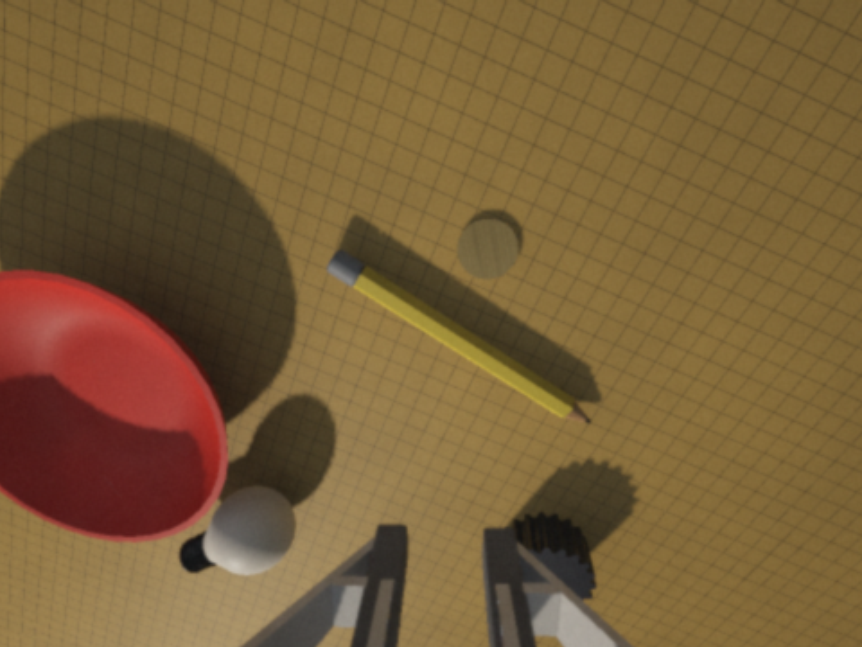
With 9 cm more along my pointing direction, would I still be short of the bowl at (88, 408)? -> Yes
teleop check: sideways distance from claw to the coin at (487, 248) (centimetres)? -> 1.4 cm to the right
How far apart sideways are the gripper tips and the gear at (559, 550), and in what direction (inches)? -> 1.9 in to the right
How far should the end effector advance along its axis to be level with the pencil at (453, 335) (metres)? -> ~0.103 m
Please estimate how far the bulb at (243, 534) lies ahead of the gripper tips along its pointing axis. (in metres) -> ~0.094 m
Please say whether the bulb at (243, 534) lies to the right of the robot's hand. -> No
